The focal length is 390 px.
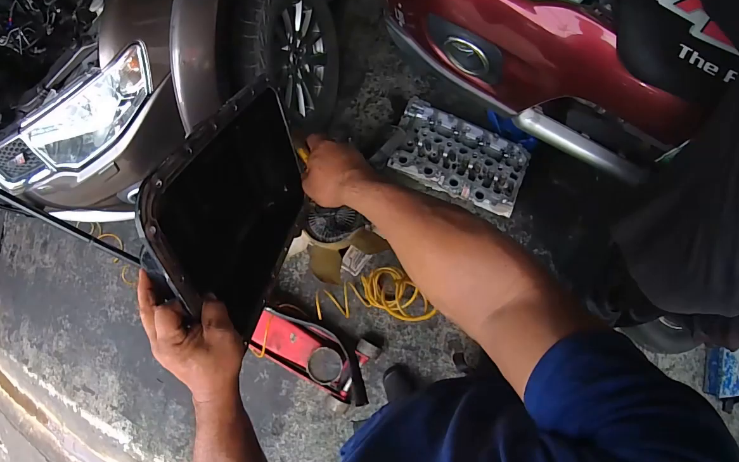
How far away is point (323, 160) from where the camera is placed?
1.526ft

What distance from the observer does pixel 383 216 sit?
0.414 meters

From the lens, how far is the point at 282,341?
1.317 m

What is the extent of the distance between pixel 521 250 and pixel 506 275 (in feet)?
0.092

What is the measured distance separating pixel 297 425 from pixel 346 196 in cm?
124.7

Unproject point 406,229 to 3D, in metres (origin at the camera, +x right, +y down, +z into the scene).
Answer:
(0.036, -0.001, 0.390)

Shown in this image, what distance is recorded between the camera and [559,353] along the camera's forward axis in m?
0.231

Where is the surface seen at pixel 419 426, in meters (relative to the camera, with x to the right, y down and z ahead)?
(0.057, 0.192, 0.356)

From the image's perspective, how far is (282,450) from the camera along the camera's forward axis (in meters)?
1.349

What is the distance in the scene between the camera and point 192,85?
2.781ft

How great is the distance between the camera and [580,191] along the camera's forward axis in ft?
4.629

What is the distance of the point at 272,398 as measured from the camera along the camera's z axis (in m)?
1.403

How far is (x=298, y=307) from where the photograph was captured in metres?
1.435

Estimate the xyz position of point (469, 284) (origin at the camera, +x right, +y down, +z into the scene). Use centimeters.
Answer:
(8.7, 4.3, 32.7)
